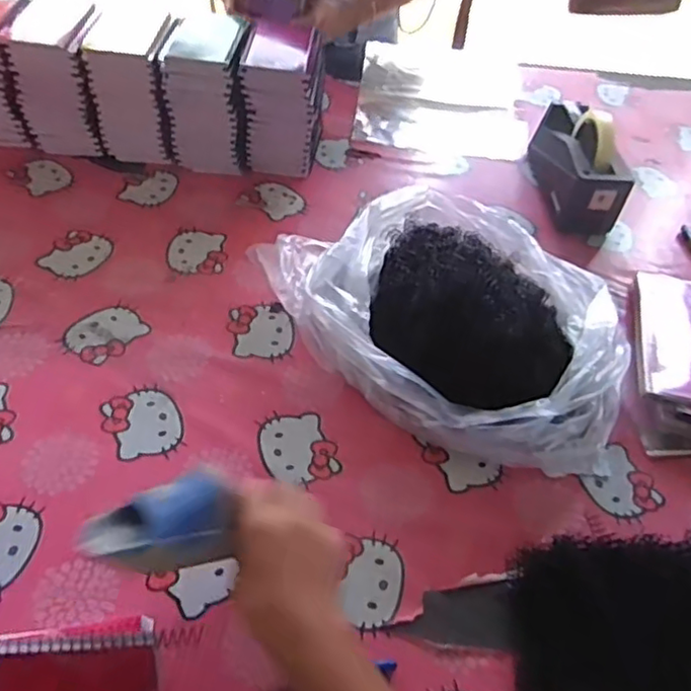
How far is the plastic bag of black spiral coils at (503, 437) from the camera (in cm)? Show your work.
Edge pixels: (263, 245), (608, 474)
Physical span ≈ 44.5 cm
Span in the image = sqrt((608 - 263)^2 + (474 - 245)^2) = 414 px
Focal length ≈ 640 px
Distance from the camera = focal length * physical span / span in the image = 640 * 44.5 / 414 = 68.8 cm
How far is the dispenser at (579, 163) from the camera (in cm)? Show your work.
Edge pixels: (551, 102), (603, 238)
Physical span ≈ 20.5 cm
Span in the image = sqrt((603 - 551)^2 + (238 - 102)^2) = 146 px
Distance from the camera = focal length * physical span / span in the image = 640 * 20.5 / 146 = 89.9 cm
